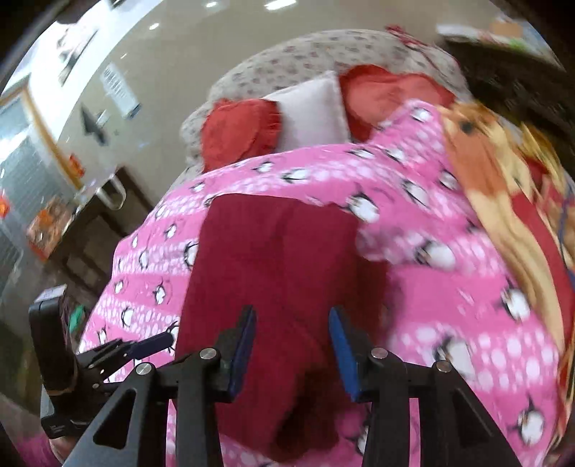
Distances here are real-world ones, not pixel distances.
1. Kindly provide the distance between the spot at pixel x=211, y=266 and the spot at pixel x=215, y=305.
4.6 cm
2. What depth does the camera see the spot at pixel x=211, y=266 at?
24.1 cm
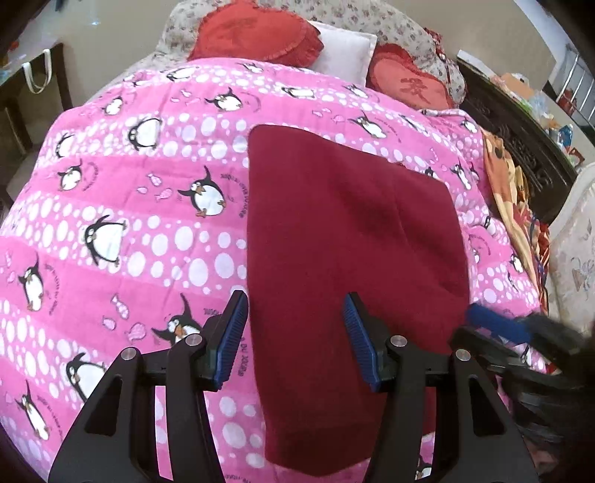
3. Kindly provide the distance between the spot at pixel x=153, y=222 and the spot at pixel x=411, y=265.
22.8 cm
4. What depth does the camera see the spot at pixel x=153, y=222 at?
19.1 cm
